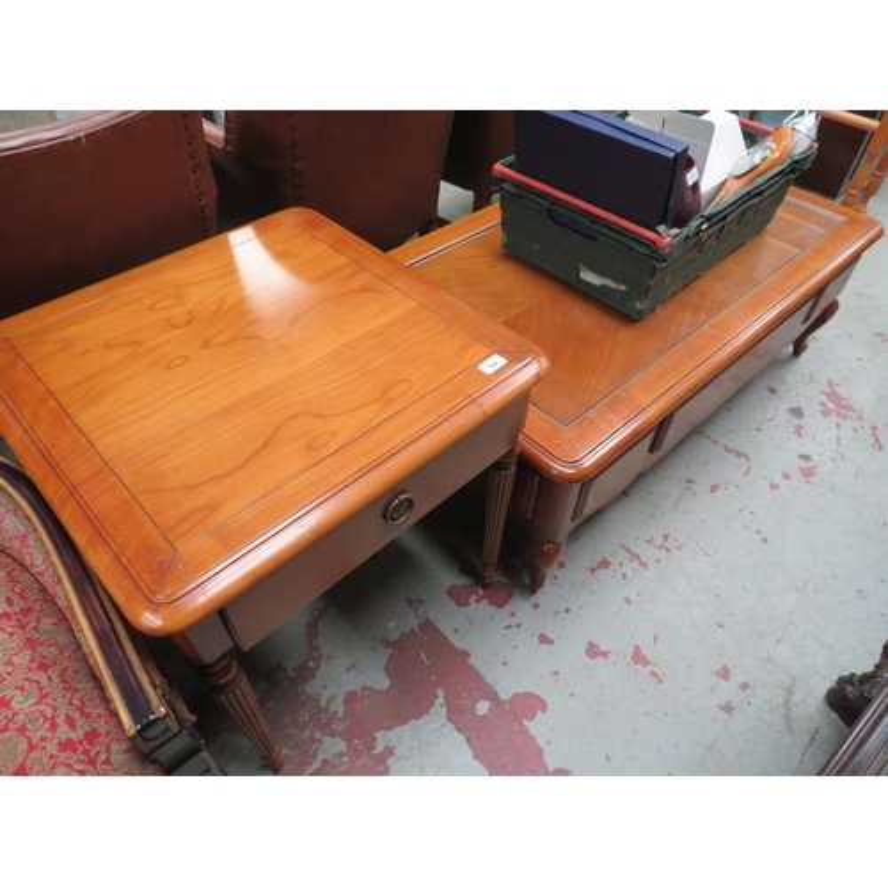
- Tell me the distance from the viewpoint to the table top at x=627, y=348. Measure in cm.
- 136.7 centimeters
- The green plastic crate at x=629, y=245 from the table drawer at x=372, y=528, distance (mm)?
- 687 millimeters
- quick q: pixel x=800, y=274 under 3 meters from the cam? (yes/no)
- Yes
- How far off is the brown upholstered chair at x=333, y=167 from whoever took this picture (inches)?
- 62.0 inches
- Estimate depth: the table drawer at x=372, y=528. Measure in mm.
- 992 millimeters
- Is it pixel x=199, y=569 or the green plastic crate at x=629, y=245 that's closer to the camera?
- Pixel x=199, y=569
